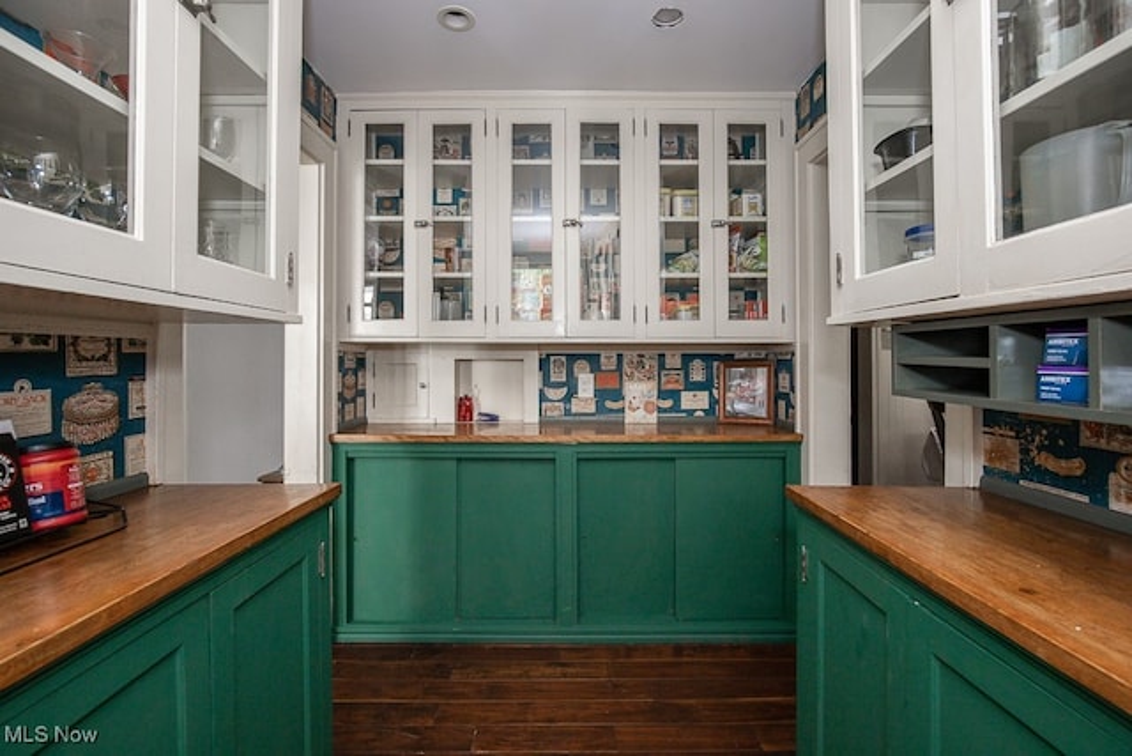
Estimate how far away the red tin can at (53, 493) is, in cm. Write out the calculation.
Edges: (48, 444), (61, 527)
Physical span: about 15.2 cm
Span in pixels = sqrt((61 - 48)^2 + (527 - 444)^2) = 84 px
Focal length: about 560 px
Depth = focal length * physical span / span in pixels = 560 * 15.2 / 84 = 101.3 cm
